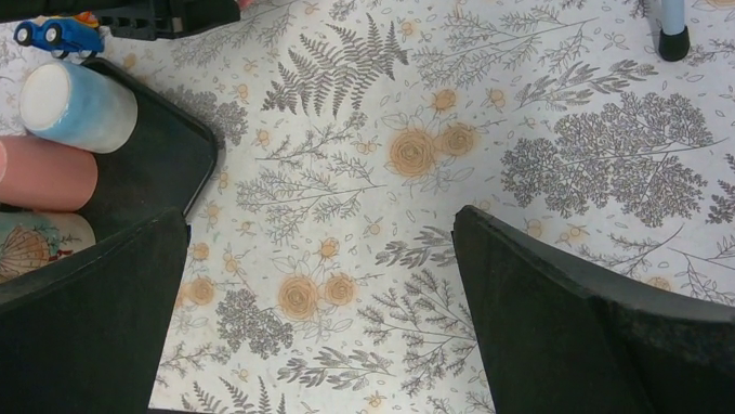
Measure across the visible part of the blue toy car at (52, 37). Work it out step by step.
Physical size ≈ 9.8 cm
Opposite edges: (14, 37), (100, 37)
Size in the image = 100 − 14 = 86 px
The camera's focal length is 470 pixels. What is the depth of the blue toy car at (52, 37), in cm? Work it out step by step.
Distance = focal length × physical size / size in the image = 470 × 9.8 / 86 = 53.6 cm
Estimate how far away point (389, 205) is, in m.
0.428
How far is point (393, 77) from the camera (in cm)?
44.8
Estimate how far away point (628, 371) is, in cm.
6.4
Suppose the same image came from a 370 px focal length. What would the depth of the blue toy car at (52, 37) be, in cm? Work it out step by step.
Distance = focal length × physical size / size in the image = 370 × 9.8 / 86 = 42.2 cm
